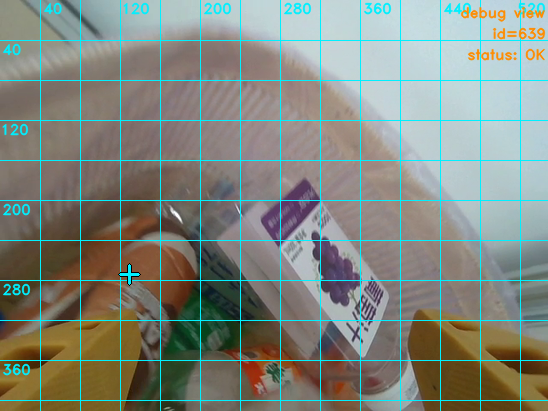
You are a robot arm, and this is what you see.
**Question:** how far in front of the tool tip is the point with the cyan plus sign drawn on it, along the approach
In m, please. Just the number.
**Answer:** 0.042

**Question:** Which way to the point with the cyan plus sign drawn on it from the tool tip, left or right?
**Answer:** left

